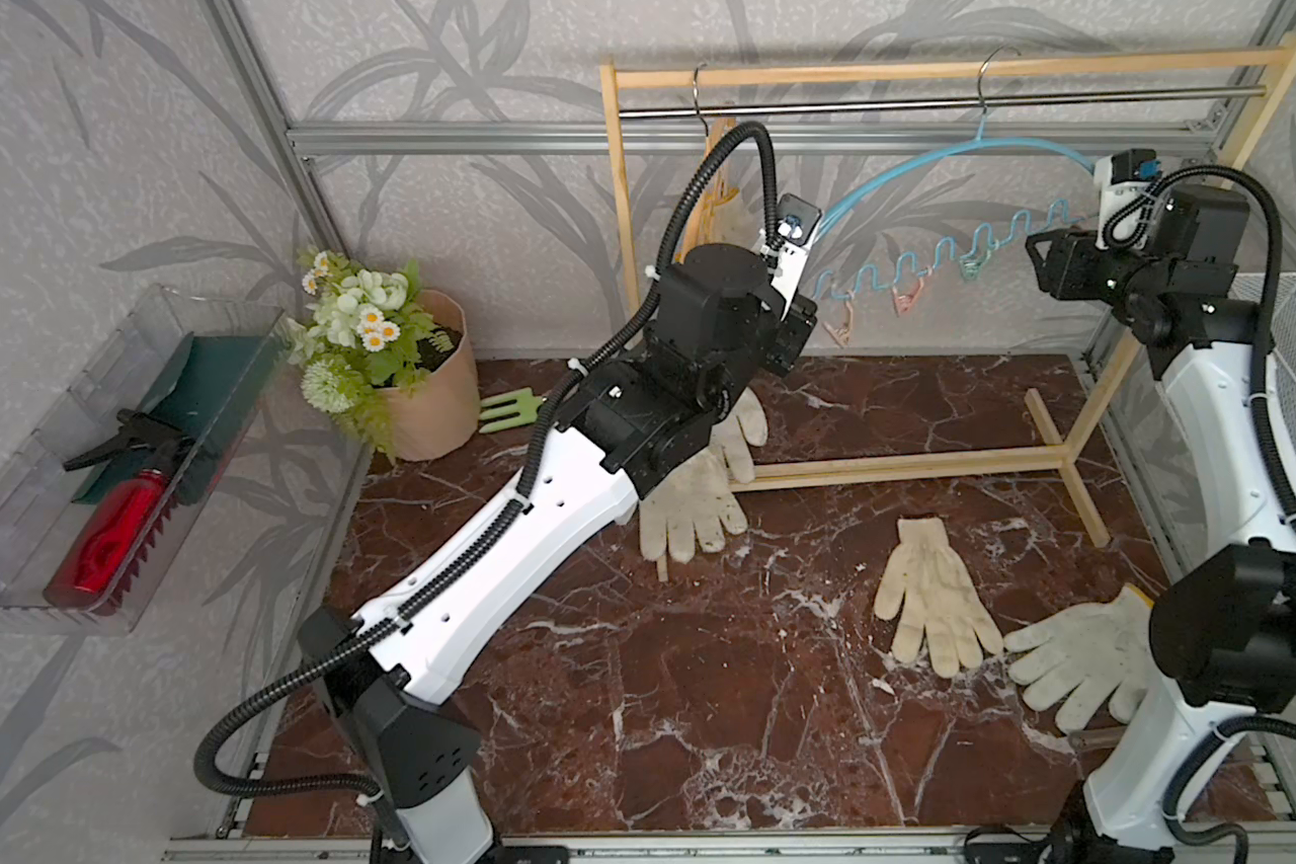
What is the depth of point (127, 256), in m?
0.725
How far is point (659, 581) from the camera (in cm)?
96.7
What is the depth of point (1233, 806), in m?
0.803
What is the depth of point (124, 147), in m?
0.725
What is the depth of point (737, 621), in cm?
93.8
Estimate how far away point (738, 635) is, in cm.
92.5
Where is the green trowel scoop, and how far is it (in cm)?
(197, 397), 75.1 cm
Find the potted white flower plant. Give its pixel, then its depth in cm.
(392, 355), 89.0 cm
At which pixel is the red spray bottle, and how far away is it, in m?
(117, 530), 0.608 m
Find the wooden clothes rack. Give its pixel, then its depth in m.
(1290, 50), 0.639 m
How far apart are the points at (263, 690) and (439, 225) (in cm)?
81.6
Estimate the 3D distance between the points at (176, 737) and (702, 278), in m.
0.775
